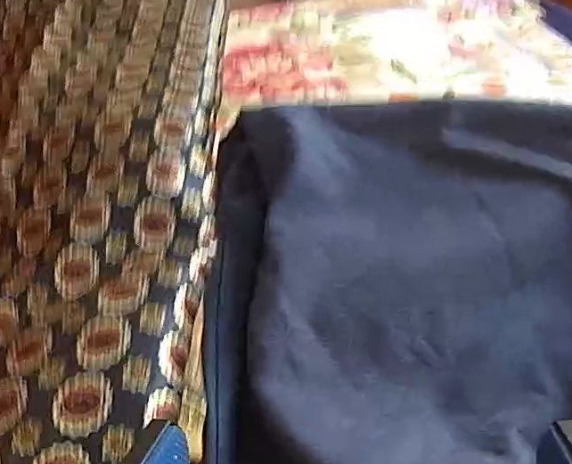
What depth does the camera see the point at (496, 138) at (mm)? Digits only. 284
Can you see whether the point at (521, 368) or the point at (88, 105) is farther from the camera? point at (88, 105)
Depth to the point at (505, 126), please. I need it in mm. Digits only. 284
